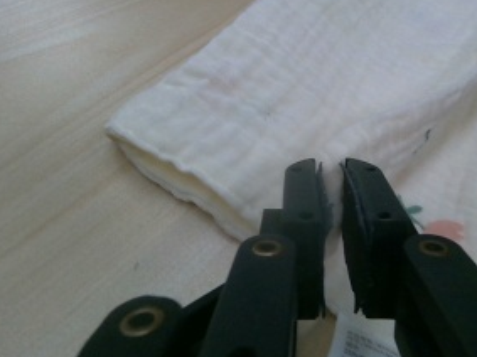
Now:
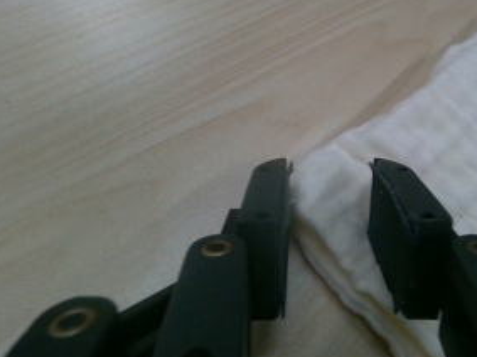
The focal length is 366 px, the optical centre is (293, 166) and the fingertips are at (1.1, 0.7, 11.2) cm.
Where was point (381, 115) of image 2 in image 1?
[196, 51]
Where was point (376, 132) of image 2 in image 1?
[190, 62]
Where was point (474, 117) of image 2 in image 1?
[271, 42]
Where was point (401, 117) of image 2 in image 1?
[209, 49]
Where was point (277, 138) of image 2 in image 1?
[96, 62]
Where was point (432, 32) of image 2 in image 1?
out of view
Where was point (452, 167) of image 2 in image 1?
[257, 78]
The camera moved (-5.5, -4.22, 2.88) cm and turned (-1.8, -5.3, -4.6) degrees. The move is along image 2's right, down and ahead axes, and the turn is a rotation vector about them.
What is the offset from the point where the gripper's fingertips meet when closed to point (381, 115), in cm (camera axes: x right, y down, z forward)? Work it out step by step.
Same point in image 1: (196, 51)
Lens distortion: small
Corrected for the turn = (196, 51) rotated by (1.8, 5.3, 4.6) degrees = (240, 35)
Parallax in x = 240 - 381 = -141 px
Pixels from centre = 240 - 293 = -53 px
Depth = (focal length · move right - pixels from centre · move ahead) / parallax = (366 · (-5.5) - (-53) · 2.88) / (-141) = (-2013 - (-152.64)) / (-141) = -1860.36 / (-141) = 13.2 cm
Right of the camera = (x - centre x) · depth / focal length = (381 - 293) · 13.2 / 366 = 3.2 cm
Down from the camera = (y - centre y) · depth / focal length = (115 - 166) · 13.2 / 366 = -1.8 cm
From the fingertips = (right, down, depth) - fingertips = (3.2, -1.8, 13.2) - (1.1, 0.7, 11.2) = (2.1, -2.5, 2.0) cm
Would closing now pinch that exact spot? no
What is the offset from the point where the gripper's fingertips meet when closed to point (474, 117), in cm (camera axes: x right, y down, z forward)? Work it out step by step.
Same point in image 1: (271, 42)
Lens distortion: small
Corrected for the turn = (271, 42) rotated by (1.8, 5.3, 4.6) degrees = (315, 29)
Parallax in x = 315 - 474 = -159 px
Pixels from centre = 315 - 293 = 22 px
Depth = (focal length · move right - pixels from centre · move ahead) / parallax = (366 · (-5.5) - 22 · 2.88) / (-159) = (-2013 - 63.36) / (-159) = -2076.36 / (-159) = 13.1 cm
Right of the camera = (x - centre x) · depth / focal length = (474 - 293) · 13.1 / 366 = 6.5 cm
Down from the camera = (y - centre y) · depth / focal length = (117 - 166) · 13.1 / 366 = -1.8 cm
From the fingertips = (right, down, depth) - fingertips = (6.5, -1.8, 13.1) - (1.1, 0.7, 11.2) = (5.4, -2.5, 1.9) cm
Would closing now pinch that exact spot? no
